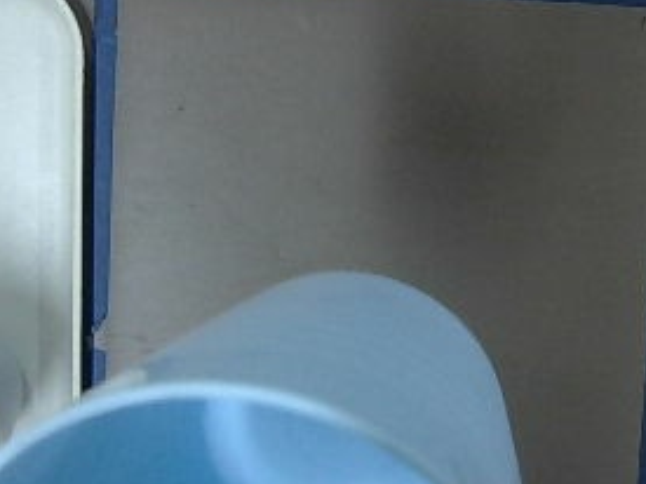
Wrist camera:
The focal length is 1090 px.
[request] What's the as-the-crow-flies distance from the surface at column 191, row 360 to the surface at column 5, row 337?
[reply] 32.9 cm or so.
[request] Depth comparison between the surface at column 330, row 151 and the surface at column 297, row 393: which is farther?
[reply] The surface at column 330, row 151 sits farther back.
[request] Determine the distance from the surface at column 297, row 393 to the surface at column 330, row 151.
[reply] About 32.8 cm apart.
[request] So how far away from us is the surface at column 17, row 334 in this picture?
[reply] 46.2 cm from the camera.
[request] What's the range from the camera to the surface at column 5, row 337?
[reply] 46.2 cm or so.
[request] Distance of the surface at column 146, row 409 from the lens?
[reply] The depth is 20.7 cm.
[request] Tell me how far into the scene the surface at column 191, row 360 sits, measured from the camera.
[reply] About 15.2 cm from the camera.
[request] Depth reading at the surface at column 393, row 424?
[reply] It's roughly 13.6 cm from the lens.
